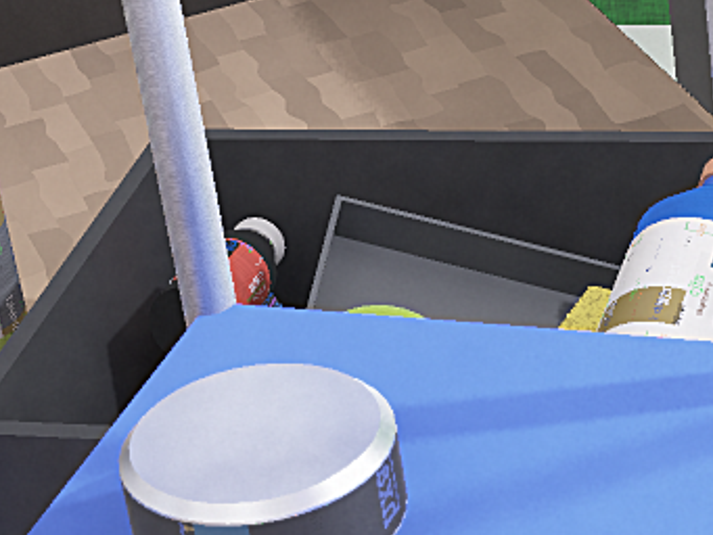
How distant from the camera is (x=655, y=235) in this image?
53.90 inches

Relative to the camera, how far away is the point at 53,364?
1467 millimetres

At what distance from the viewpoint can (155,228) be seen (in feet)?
5.216

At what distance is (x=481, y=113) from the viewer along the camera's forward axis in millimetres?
1847

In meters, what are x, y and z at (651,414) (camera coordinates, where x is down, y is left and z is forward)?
(0.046, -0.092, 0.941)

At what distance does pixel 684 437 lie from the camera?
927 millimetres

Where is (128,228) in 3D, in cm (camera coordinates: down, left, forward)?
(-2.0, 11.9, 155.4)

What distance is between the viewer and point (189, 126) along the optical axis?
3.283 feet

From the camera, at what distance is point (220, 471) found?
2.894 feet

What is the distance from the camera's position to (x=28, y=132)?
1917 mm

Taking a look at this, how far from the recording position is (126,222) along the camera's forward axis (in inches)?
61.07

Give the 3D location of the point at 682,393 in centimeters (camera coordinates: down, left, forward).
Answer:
(4.0, -10.3, 94.9)
